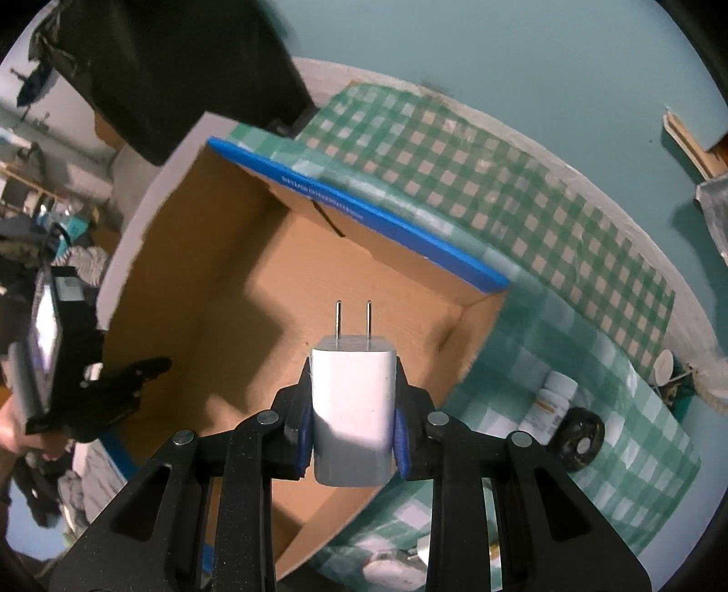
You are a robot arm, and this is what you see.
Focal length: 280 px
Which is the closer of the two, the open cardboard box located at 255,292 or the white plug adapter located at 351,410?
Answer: Closer: the white plug adapter
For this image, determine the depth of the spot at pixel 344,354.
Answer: 8.7 cm from the camera.
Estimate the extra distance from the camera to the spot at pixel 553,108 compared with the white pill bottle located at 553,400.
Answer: About 19.8 cm.
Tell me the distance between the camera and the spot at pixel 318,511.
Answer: I'd estimate 21.4 cm.
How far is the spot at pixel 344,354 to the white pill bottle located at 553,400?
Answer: Looks like 19.2 cm.
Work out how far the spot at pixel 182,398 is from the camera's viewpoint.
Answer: I'd estimate 27.0 cm.
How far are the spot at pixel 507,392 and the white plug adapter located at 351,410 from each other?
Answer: About 18.5 cm, straight-line.
